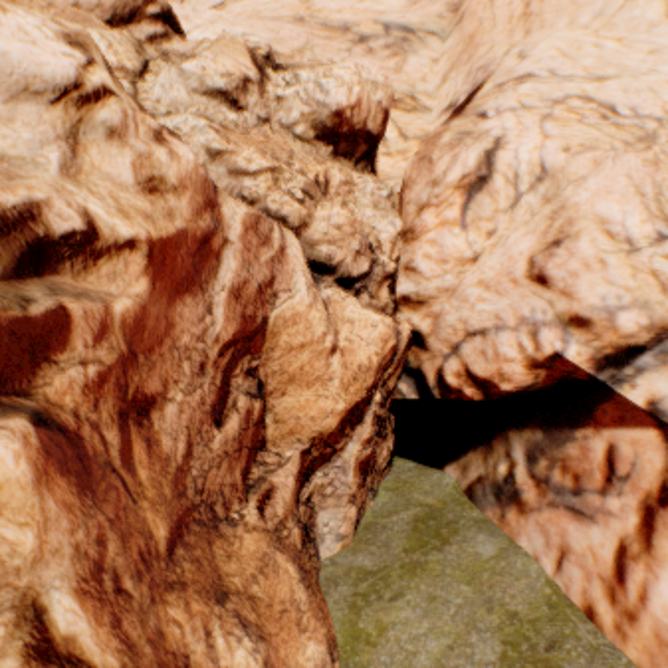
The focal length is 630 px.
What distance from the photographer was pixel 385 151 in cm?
2042

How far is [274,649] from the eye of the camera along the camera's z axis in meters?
9.09

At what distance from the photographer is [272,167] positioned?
1334 cm

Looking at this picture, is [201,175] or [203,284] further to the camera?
[203,284]

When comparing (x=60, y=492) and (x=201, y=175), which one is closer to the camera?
(x=60, y=492)

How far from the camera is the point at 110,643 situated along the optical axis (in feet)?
17.2

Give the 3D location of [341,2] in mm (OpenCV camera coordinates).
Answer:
(250, -14654, 30857)

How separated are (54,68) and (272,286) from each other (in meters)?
4.68

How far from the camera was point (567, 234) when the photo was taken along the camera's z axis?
13.0 metres

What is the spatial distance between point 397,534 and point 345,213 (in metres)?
7.56

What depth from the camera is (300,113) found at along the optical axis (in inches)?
589

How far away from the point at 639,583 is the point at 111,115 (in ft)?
36.6

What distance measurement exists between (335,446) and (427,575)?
11.3 feet

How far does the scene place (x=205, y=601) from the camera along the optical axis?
7845 millimetres

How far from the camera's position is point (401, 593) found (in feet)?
42.3

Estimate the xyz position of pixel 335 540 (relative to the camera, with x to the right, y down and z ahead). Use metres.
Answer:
(0.03, 4.89, 14.43)

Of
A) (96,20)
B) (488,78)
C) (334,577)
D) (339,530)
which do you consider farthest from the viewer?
(488,78)

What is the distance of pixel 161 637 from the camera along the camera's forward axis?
638 centimetres

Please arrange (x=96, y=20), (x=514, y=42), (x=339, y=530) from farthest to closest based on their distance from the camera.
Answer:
(x=514, y=42) → (x=96, y=20) → (x=339, y=530)

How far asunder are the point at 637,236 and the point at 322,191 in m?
6.52

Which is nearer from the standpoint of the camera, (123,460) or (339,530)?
(123,460)

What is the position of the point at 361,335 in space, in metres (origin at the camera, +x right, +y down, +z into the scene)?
(0.54, 0.11, 13.13)

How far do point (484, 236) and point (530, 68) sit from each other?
19.0ft
